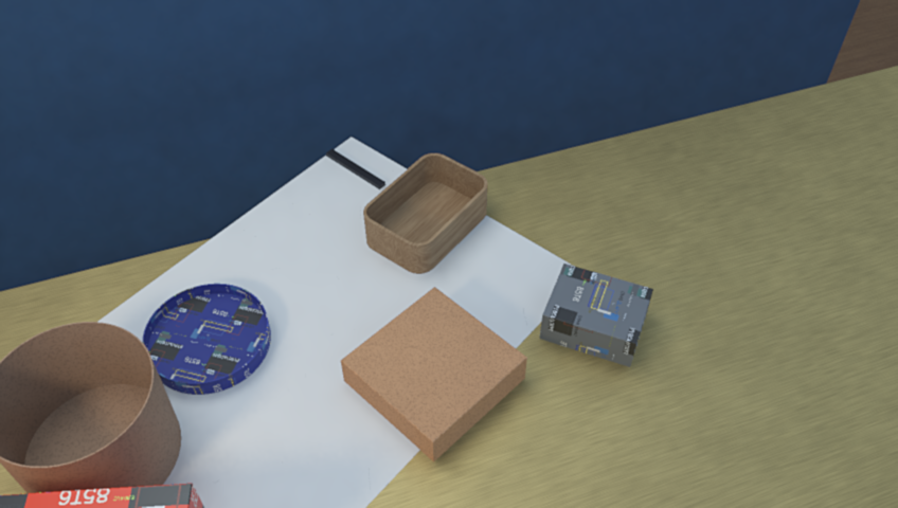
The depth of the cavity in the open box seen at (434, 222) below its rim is 43 mm.
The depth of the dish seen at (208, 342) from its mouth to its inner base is 15 mm.
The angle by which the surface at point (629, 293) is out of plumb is 90 deg.
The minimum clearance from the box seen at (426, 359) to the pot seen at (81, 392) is 158 mm.
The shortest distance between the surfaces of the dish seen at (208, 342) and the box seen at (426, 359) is 86 mm.
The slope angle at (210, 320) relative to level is 0 deg.
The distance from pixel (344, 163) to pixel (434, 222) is 148 mm.
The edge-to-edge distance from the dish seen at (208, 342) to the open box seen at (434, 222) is 140 mm.
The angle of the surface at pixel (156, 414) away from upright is 1 deg.
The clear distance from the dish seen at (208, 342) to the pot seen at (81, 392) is 12 mm.
